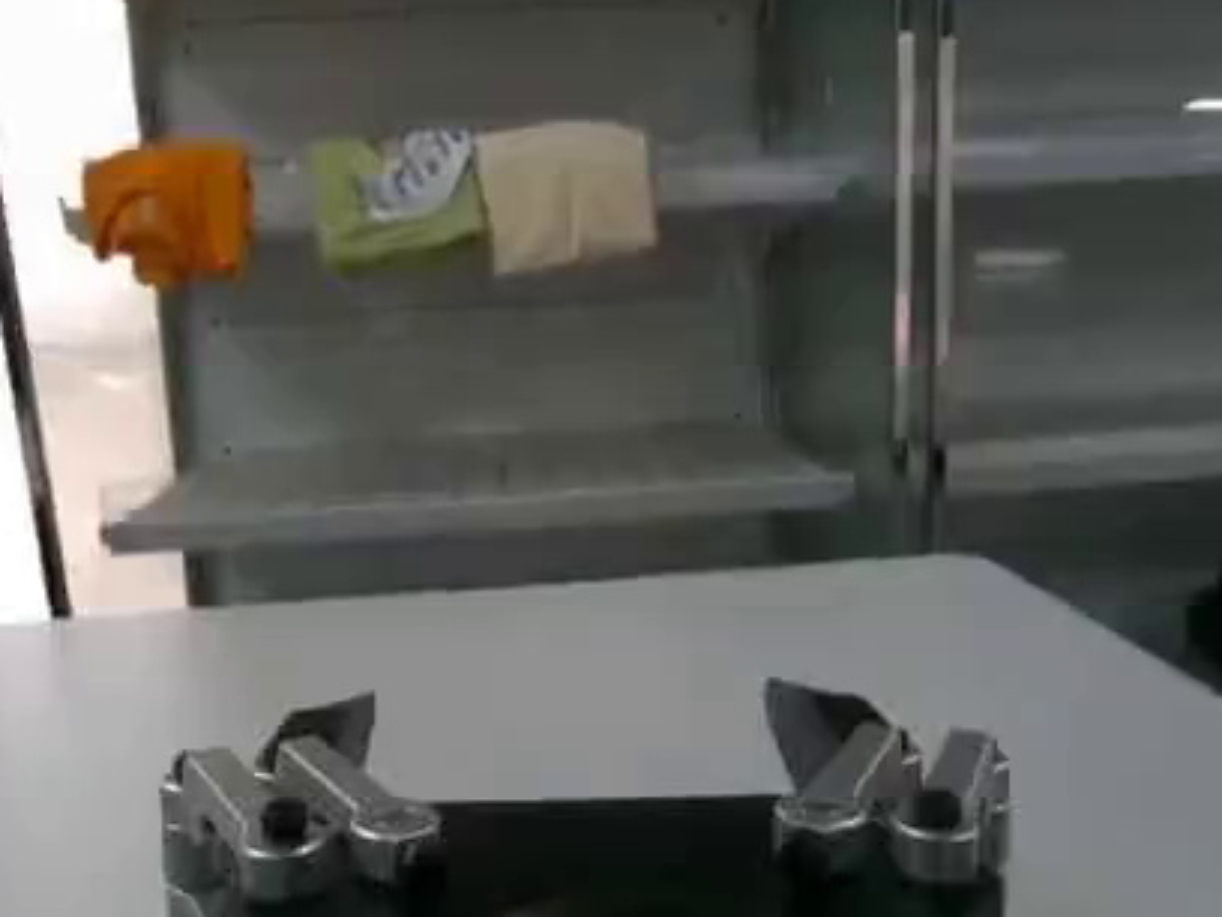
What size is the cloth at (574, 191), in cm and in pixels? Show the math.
Physical span ≈ 18.6 cm
Edges: (487, 207), (649, 178)
Apparent span = √((649 - 487)² + (207 - 178)²) = 165 px
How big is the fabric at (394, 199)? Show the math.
Physical span ≈ 18.4 cm
Edges: (315, 208), (478, 191)
Apparent span = √((478 - 315)² + (208 - 191)²) = 164 px
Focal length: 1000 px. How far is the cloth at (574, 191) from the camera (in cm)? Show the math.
Depth = focal length × physical span / apparent span = 1000 × 18.6 / 165 = 112.7 cm
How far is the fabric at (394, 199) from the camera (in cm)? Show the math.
Depth = focal length × physical span / apparent span = 1000 × 18.4 / 164 = 112.2 cm
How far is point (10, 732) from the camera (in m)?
0.49
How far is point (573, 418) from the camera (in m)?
1.54
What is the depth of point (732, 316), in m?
1.52
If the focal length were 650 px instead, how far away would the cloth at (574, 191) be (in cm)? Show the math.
Depth = focal length × physical span / apparent span = 650 × 18.6 / 165 = 73.3 cm
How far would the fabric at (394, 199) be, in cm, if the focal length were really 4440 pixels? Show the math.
Depth = focal length × physical span / apparent span = 4440 × 18.4 / 164 = 498.1 cm
